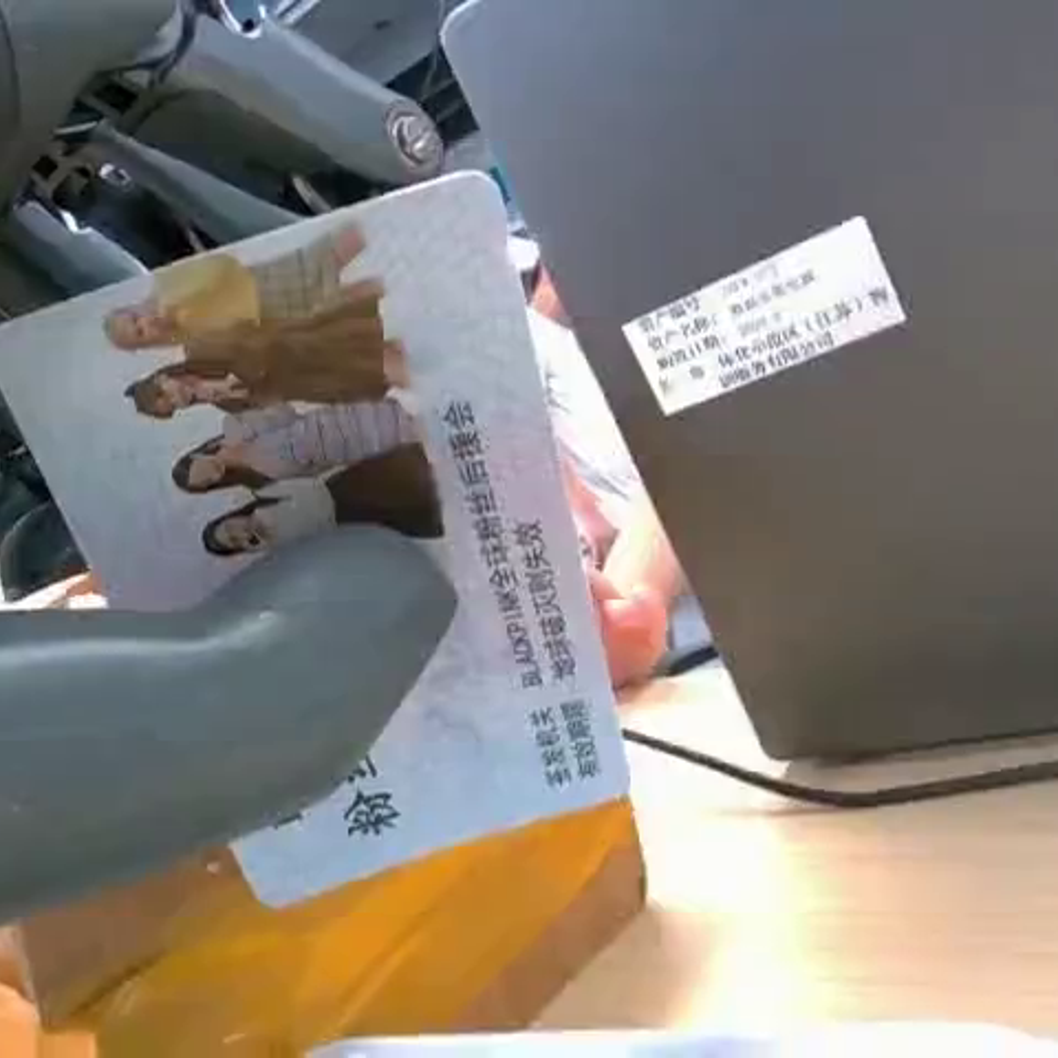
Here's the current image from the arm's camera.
<question>I'm curious how wide the white card at x=810, y=298 is. In mm, please. A rough figure will do. Leave out the unit.</question>
<answer>30</answer>
<question>Checking: how far is the white card at x=810, y=298 from my camera right now? In mm, please. A rough figure will do. Leave out the unit.</question>
<answer>252</answer>
